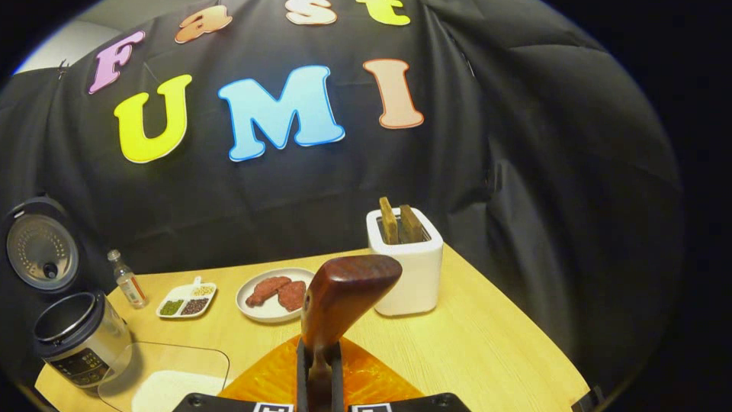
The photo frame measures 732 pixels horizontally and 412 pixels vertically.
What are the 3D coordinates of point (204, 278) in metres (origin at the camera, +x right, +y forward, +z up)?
(-0.489, 0.599, -0.246)

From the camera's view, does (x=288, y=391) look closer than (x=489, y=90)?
Yes

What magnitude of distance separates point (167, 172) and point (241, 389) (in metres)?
0.86

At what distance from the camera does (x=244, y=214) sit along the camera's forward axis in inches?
28.77

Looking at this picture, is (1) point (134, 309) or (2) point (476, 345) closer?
(2) point (476, 345)

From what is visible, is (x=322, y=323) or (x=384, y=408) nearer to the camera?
(x=384, y=408)

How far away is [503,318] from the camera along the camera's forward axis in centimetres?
35.5

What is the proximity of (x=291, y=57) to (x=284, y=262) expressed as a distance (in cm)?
79.8

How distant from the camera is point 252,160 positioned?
711mm

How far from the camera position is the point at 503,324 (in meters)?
0.34

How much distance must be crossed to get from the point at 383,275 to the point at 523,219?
0.82 metres

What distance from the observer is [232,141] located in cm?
68.2

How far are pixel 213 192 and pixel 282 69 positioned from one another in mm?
541

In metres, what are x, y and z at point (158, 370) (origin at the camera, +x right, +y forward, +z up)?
(-0.368, 0.219, -0.337)

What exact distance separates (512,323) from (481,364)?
11.9 centimetres

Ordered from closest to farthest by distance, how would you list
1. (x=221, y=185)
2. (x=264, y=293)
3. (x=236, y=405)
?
(x=236, y=405), (x=264, y=293), (x=221, y=185)

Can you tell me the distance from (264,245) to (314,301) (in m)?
0.77

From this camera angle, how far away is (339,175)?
0.80 meters

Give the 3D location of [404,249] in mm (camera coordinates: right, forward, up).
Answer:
(61, 368, -75)

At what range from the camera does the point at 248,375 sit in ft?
0.23

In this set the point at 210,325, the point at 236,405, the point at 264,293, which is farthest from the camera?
the point at 264,293

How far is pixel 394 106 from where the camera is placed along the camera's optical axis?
0.80 m

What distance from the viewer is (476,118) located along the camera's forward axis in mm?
812
